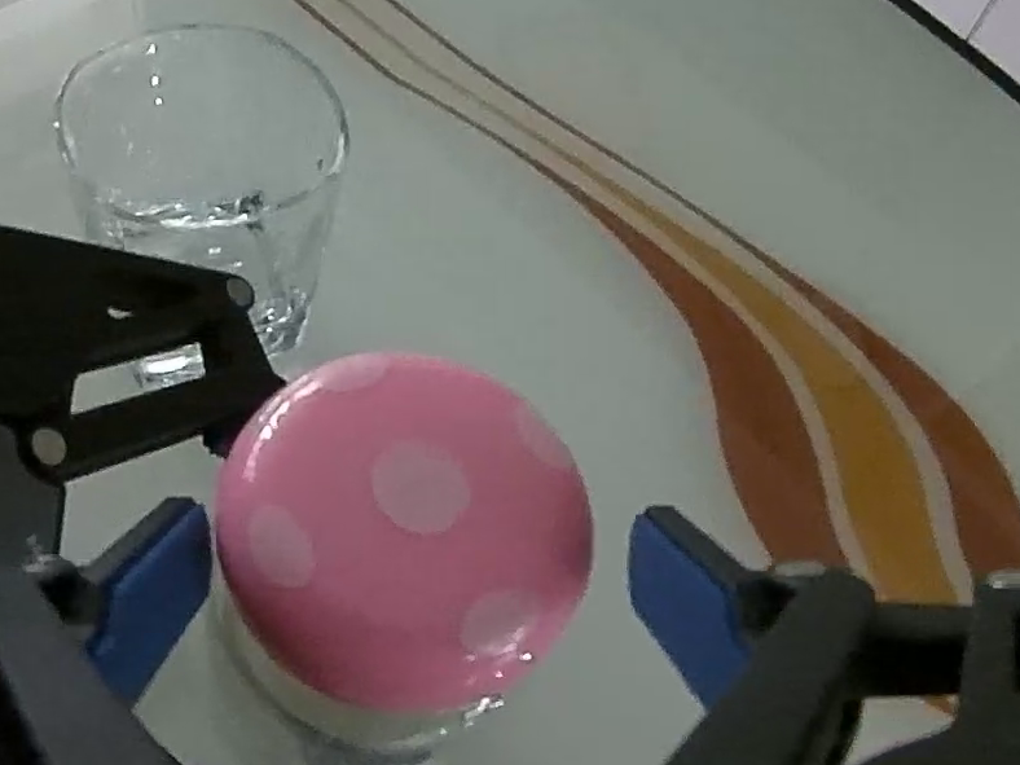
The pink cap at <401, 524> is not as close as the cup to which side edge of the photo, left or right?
left

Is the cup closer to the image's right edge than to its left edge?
no

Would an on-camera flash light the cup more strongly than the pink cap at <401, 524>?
no

